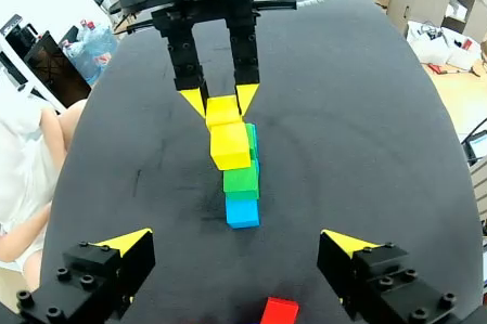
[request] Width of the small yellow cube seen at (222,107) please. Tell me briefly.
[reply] Something like 29 millimetres.
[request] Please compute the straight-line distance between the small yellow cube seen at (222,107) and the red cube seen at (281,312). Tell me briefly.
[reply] ~198 millimetres
